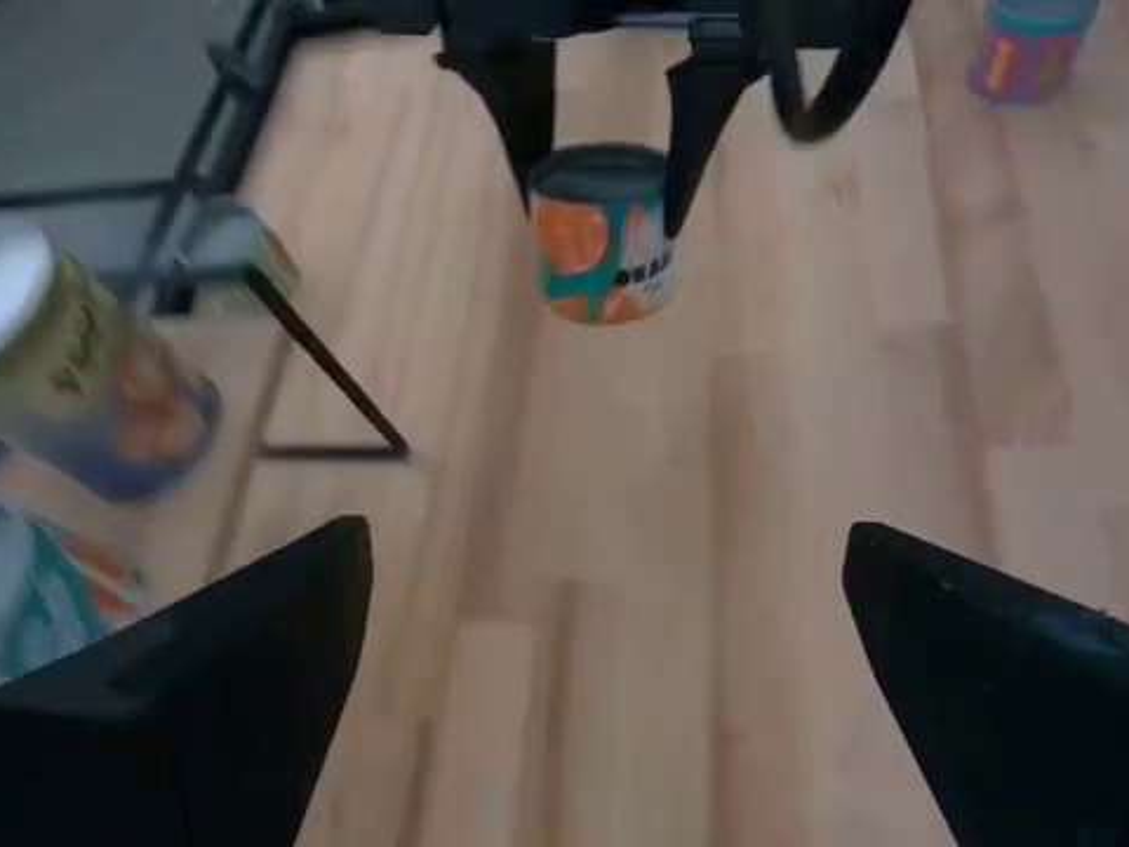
Ignore everything else; how wide is the teal orange-print can @ (600, 179)?
[A] 2.1 inches [B] 4.2 inches

[A]

Please, the length of the teal orange-print can @ (600, 179)?
[A] 5.5 inches [B] 9.9 inches [C] 3.0 inches [D] 18.1 inches

[C]

what is distance of the teal orange-print can @ (600, 179) to the camera
[A] 25.9 inches [B] 12.1 inches

[B]

Tell me the distance between the camera and the silver-topped can @ (15, 342).
[A] 5.3 inches [B] 15.9 inches [C] 9.2 inches

[C]

